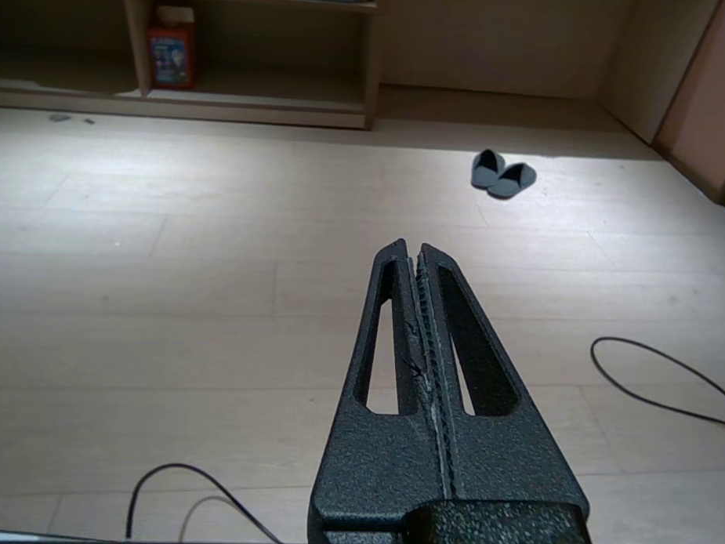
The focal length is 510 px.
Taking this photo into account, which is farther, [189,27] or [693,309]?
[189,27]

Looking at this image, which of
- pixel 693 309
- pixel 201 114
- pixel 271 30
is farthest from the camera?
pixel 271 30

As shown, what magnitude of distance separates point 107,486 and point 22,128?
138.7 centimetres

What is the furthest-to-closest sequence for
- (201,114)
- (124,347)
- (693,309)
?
(201,114) → (693,309) → (124,347)

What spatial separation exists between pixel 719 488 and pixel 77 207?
1.549m

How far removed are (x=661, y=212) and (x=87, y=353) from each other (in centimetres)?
167.2

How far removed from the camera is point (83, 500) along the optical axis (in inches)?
29.60

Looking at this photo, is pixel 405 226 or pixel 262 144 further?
pixel 262 144

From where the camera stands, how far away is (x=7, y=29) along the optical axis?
204.6cm

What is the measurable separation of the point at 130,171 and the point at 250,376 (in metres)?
0.875

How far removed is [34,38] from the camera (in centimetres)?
207.6

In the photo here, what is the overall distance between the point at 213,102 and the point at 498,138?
108.0cm

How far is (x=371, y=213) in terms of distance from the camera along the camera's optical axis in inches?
57.61

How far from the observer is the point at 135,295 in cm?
110.9

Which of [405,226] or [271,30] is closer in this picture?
[405,226]

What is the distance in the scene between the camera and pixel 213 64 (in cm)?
208.7

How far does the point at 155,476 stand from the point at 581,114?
225.6 cm

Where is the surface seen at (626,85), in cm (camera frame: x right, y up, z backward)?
(118.5, 83.3, -221.7)

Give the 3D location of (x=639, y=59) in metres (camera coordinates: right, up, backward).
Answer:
(1.199, 0.918, -2.133)

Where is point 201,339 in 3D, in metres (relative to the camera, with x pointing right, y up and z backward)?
(-0.322, -0.137, -1.025)

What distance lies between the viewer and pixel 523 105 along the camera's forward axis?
2.293 m

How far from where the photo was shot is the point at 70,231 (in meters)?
1.260

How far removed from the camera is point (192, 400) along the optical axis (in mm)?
911
